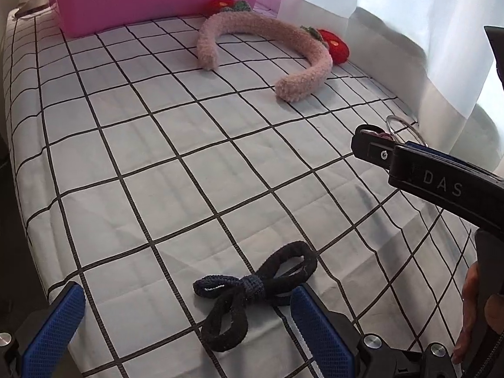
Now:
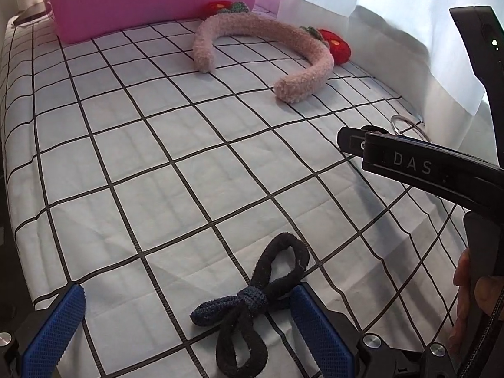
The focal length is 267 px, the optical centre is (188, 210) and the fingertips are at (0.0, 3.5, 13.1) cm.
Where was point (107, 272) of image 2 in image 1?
[118, 259]
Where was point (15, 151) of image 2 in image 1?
[24, 143]
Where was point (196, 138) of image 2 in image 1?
[201, 134]
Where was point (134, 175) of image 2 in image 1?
[143, 168]
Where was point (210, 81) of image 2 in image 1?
[214, 79]
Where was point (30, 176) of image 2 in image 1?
[40, 168]
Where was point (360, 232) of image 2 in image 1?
[355, 226]
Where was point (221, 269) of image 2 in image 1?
[226, 257]
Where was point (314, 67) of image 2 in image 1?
[313, 68]
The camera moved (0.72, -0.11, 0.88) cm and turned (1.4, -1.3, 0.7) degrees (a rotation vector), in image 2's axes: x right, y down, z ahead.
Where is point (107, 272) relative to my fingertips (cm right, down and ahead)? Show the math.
Same point in image 1: (118, 259)
Lens distortion: too large to triangulate
Depth: about 12.0 cm
Right of the camera: about -3.9 cm
Down from the camera: about 2.9 cm
From the fingertips = (right, down, depth) - fingertips = (-3.9, 2.9, 12.0) - (0.0, 3.5, 13.1) = (-3.9, -0.6, -1.1) cm
Between the fingers? maybe
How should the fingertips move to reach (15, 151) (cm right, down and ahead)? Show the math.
Same point in image 1: (24, 143)
Lens distortion: too large to triangulate
Depth: about 16.3 cm
Right of the camera: about -12.8 cm
Down from the camera: about -4.4 cm
From the fingertips = (right, down, depth) - fingertips = (-12.8, -4.4, 16.3) - (0.0, 3.5, 13.1) = (-12.8, -7.9, 3.2) cm
Between the fingers? no
